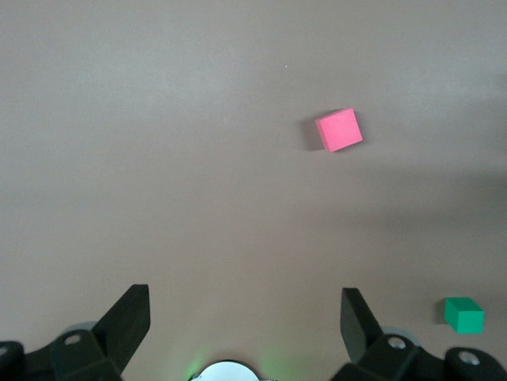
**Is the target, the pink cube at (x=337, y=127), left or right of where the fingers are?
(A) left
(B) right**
(B)

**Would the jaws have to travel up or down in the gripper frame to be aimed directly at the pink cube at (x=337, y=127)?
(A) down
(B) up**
(B)

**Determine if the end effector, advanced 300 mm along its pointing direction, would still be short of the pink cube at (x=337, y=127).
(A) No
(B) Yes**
(B)

